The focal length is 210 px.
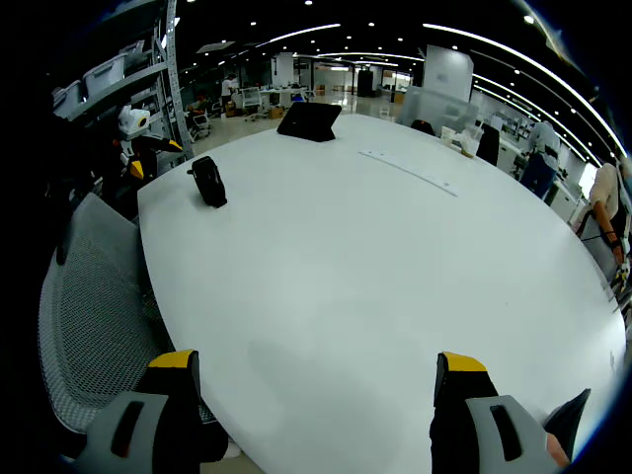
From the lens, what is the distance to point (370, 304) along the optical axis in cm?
22.2

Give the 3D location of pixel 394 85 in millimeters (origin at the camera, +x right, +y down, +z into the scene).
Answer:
(2092, -4595, 4186)

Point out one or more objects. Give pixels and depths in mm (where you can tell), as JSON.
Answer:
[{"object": "tape measure", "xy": [208, 180], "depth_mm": 348}, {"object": "mesh chair", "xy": [89, 316]}]

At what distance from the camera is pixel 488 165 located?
1.863 feet

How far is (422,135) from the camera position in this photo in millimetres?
700

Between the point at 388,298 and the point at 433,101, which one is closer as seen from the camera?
the point at 388,298

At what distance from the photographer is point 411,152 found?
54.4cm

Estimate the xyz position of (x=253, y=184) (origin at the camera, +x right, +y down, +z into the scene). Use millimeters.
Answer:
(-138, -139, 406)

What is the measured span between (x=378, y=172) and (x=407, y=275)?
0.279 m

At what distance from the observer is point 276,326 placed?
0.677 feet

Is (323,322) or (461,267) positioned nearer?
(323,322)

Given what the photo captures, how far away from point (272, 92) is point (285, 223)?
4884mm

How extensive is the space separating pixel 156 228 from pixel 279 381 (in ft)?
1.235

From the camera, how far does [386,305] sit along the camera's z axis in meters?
0.219

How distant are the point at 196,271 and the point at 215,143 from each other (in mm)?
3473

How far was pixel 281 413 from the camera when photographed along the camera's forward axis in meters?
0.146

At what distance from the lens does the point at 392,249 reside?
276 mm

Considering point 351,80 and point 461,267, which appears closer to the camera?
point 461,267
